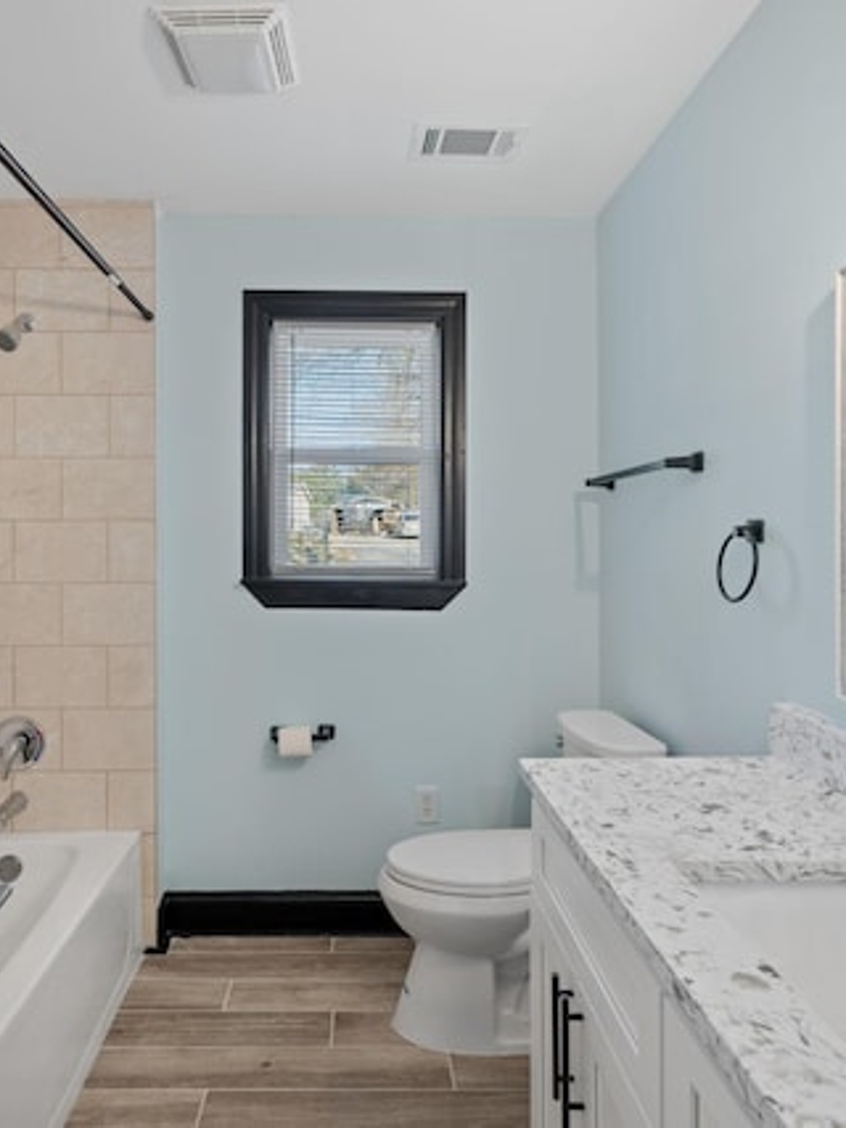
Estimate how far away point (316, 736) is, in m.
2.72
